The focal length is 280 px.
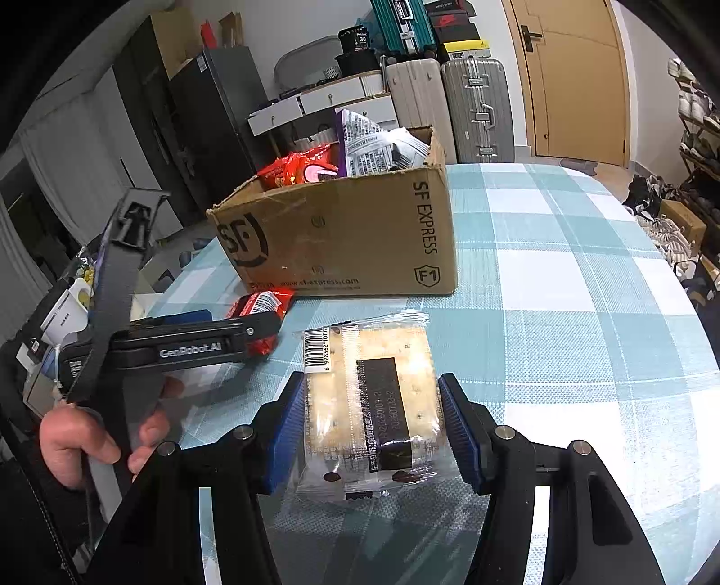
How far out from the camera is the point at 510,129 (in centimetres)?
114.3

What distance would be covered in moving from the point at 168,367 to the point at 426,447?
0.446ft

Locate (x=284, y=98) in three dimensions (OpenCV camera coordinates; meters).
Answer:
(-0.564, -1.358, 1.306)

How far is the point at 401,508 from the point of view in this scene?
11.3 cm

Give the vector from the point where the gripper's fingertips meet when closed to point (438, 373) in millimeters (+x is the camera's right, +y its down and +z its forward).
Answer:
(40, 1, 35)

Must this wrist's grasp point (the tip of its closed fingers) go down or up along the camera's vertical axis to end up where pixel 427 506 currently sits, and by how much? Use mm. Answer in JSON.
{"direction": "down", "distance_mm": 61}

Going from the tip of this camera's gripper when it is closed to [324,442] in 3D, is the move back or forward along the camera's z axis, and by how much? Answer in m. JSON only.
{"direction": "back", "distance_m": 0.033}

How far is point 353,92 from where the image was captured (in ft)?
3.999

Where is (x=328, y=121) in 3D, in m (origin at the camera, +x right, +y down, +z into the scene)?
(-0.346, -1.474, 1.750)

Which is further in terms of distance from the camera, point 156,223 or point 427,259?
point 156,223

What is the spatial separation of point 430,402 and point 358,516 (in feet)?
0.250

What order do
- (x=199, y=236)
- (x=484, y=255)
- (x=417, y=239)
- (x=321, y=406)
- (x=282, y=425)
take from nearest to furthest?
(x=282, y=425) → (x=321, y=406) → (x=417, y=239) → (x=484, y=255) → (x=199, y=236)

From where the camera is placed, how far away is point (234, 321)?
159mm

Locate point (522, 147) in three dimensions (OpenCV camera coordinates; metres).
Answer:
(1.102, -1.213, 1.554)

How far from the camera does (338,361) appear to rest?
0.118 meters

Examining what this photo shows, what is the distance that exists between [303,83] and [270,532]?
2.304 m

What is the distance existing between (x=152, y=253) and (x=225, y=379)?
1811mm

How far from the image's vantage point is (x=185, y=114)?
1348mm

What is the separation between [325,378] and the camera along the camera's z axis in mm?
113

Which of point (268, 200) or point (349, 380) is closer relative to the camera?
point (349, 380)

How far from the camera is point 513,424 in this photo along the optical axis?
128 millimetres

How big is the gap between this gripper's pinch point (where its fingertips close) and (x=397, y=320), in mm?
36

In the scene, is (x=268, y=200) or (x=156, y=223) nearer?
(x=268, y=200)

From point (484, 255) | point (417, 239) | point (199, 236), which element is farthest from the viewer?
point (199, 236)

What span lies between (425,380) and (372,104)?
65.59 inches

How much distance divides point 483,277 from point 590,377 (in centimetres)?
11.6

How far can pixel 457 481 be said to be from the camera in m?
0.116
